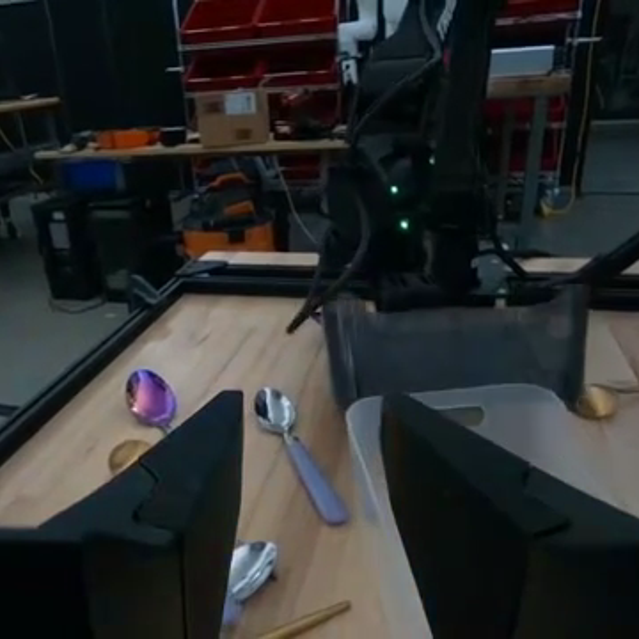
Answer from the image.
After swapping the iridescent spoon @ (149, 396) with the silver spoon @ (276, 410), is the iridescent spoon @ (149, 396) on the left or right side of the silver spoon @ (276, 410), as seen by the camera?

right

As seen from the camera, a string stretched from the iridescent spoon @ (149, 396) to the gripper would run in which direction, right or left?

right

